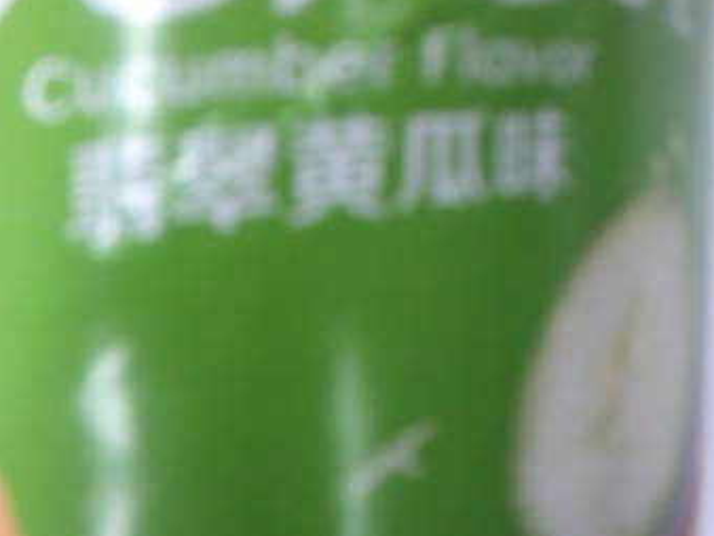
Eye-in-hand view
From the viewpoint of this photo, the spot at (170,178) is 5.7 cm away.
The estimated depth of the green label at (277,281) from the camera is 5.7 cm.
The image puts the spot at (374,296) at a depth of 5.8 cm.
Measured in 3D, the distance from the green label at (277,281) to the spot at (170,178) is 0.9 cm.
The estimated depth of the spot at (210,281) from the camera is 5.7 cm.
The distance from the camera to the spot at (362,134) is 5.7 cm.
